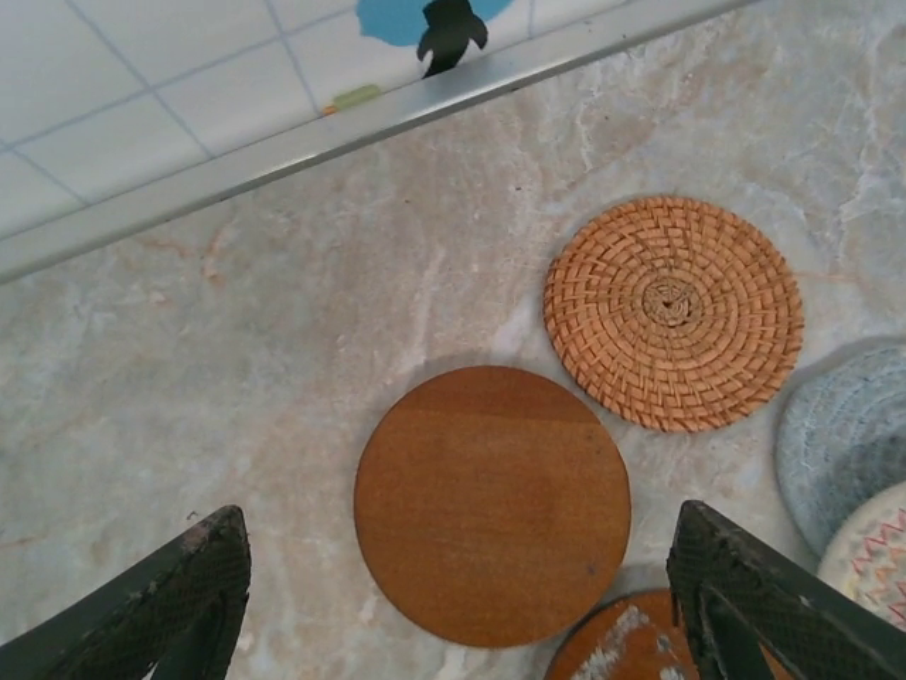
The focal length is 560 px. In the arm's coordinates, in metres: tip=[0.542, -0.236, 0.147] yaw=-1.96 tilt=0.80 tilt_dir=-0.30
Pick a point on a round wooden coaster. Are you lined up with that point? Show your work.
Round wooden coaster: at (491, 506)
Where the gripper would land if lowered straight down: (489, 528)
Gap right in the picture ~ 0.001 m
Gap up in the picture ~ 0.009 m
Picture right, in the arm's axes = (cos(yaw), sin(yaw)) = (cos(-1.96), sin(-1.96)) = (-0.379, -0.925)
Picture up, in the arm's axes = (-sin(yaw), cos(yaw)) = (0.925, -0.379)
Move = gap right * picture right + gap up * picture up = 0.001 * (-0.379, -0.925) + 0.009 * (0.925, -0.379) = (0.008, -0.004) m
Target = tip + move = (0.542, -0.236) + (0.008, -0.004) = (0.550, -0.240) m
Length of the move = sqrt(0.008**2 + (-0.004)**2) = 0.009 m
Lined up (within 0.02 m)? 0.009 < 0.02, so yes
